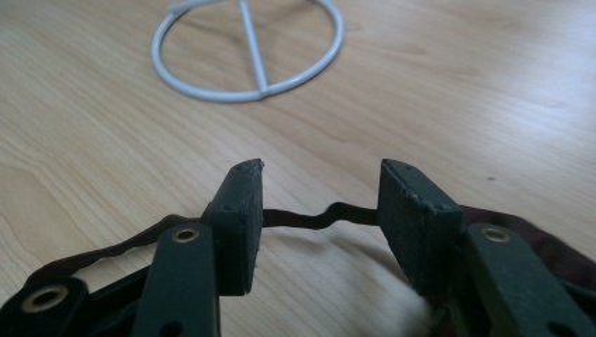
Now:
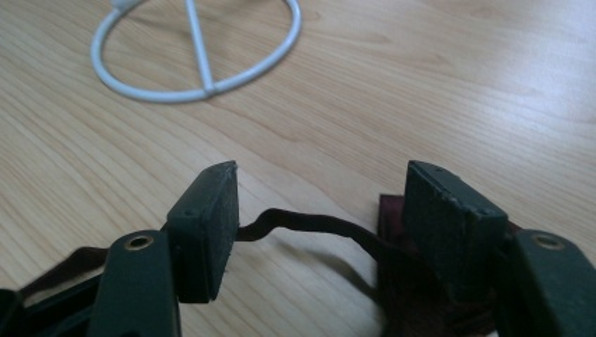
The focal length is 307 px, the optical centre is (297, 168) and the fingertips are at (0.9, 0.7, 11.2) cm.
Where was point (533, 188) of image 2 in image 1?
[561, 191]
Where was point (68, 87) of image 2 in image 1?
[131, 84]
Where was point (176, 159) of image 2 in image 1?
[236, 153]
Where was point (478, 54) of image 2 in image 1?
[509, 67]
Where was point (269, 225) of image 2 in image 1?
[331, 218]
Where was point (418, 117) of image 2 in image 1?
[454, 123]
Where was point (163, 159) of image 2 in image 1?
[224, 153]
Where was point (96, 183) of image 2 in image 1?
[165, 171]
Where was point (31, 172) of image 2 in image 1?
[107, 159]
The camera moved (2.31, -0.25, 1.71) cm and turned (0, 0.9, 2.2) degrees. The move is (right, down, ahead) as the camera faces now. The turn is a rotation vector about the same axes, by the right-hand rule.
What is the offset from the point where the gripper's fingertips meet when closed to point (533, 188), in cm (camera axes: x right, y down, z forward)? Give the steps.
In image 1: (561, 191)
Lens distortion: small
With the camera's turn undone = (561, 191) rotated by (0, -0.9, -2.2) degrees = (553, 181)
Disparity in x = 553 − 533 = 20 px
Pixels from centre = 553 − 297 = 256 px
Depth = (focal length × move right − pixels from centre × move ahead) / disparity = (307 × 2.31 − 256 × 1.71) / 20 = (709.17 − 437.76) / 20 = 271.41 / 20 = 13.6 cm
Right of the camera = (x − centre x) × depth / focal length = (533 − 297) × 13.6 / 307 = 10.5 cm
Down from the camera = (y − centre y) × depth / focal length = (188 − 168) × 13.6 / 307 = 0.9 cm
From the fingertips = (right, down, depth) − fingertips = (10.5, 0.9, 13.6) − (0.9, 0.7, 11.2) = (9.6, 0.2, 2.4) cm
Between the fingers? no
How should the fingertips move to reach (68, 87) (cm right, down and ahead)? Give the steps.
In image 1: (131, 84)
Lens distortion: small
With the camera's turn undone = (131, 84) rotated by (0, -0.9, -2.2) degrees = (122, 90)
Disparity in x = 122 − 68 = 54 px
Pixels from centre = 122 − 297 = -175 px
Depth = (focal length × move right − pixels from centre × move ahead) / disparity = (307 × 2.31 − (-175) × 1.71) / 54 = (709.17 − (-299.25)) / 54 = 1008.42 / 54 = 18.7 cm
Right of the camera ≈ -14.1 cm
Down from the camera ≈ -5.0 cm
From the fingertips = (right, down, depth) − fingertips = (-14.1, -5.0, 18.7) − (0.9, 0.7, 11.2) = (-15.0, -5.7, 7.5) cm
Between the fingers? no
